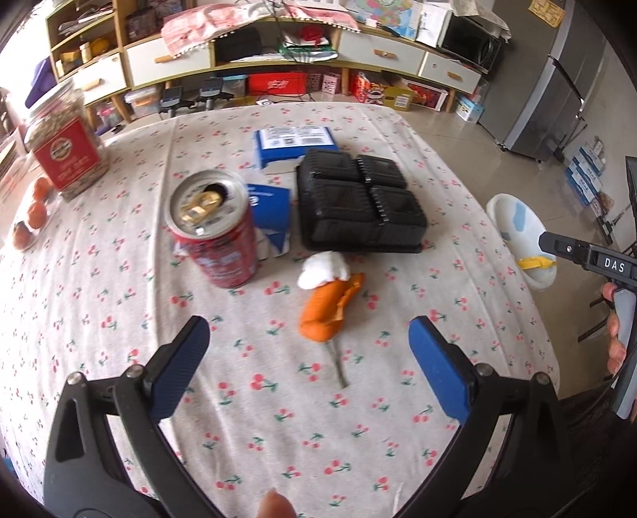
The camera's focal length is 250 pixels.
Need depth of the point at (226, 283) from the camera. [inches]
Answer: 7.0 inches.
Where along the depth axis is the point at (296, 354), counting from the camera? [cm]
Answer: 16.9 centimeters.
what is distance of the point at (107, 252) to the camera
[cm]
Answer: 18.4 centimeters.
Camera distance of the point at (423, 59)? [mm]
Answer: 875 millimeters.
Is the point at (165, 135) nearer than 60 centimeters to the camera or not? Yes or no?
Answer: Yes.
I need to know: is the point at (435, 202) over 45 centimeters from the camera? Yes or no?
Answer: No.
